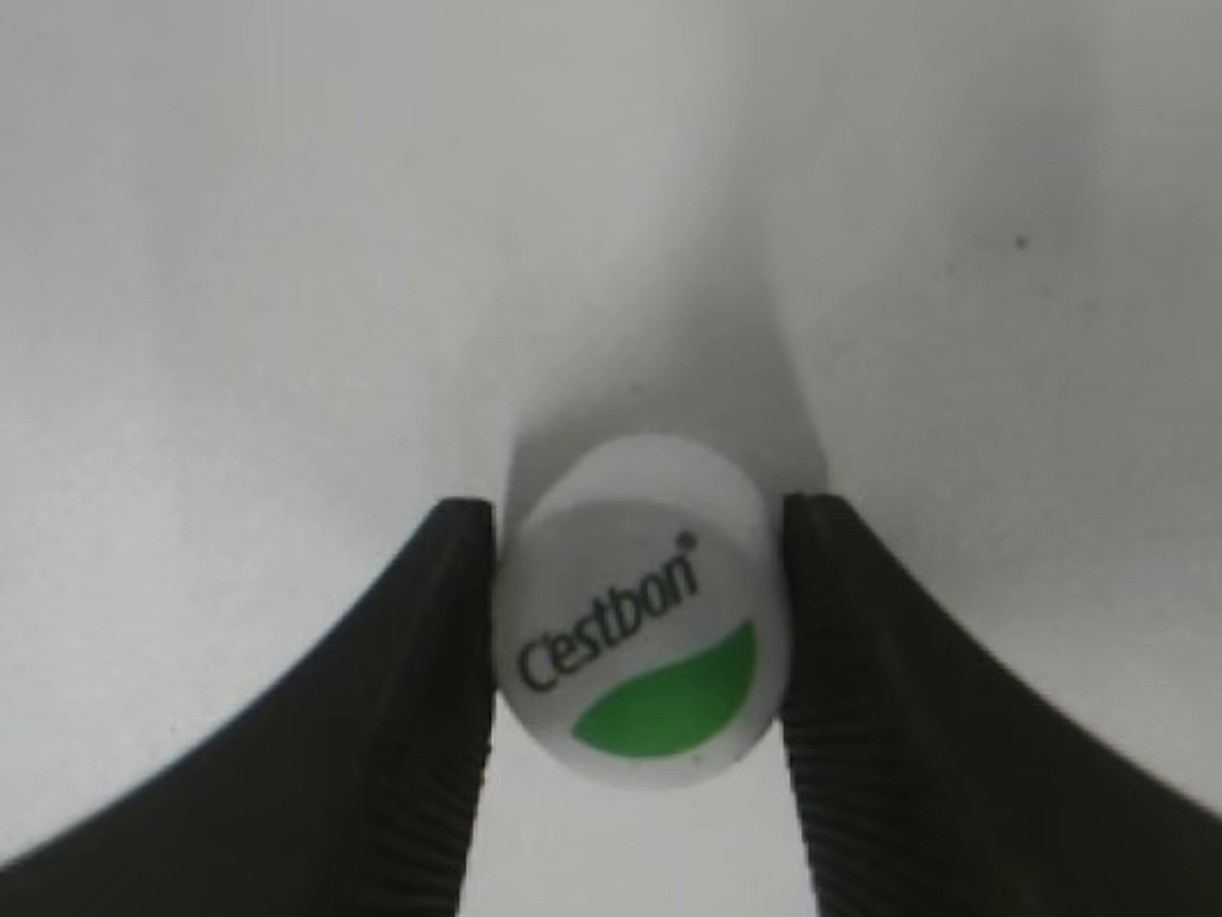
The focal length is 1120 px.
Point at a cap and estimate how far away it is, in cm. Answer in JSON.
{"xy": [639, 607], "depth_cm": 10.8}
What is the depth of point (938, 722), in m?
0.08
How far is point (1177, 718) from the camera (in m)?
0.12
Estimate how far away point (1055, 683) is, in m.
0.12
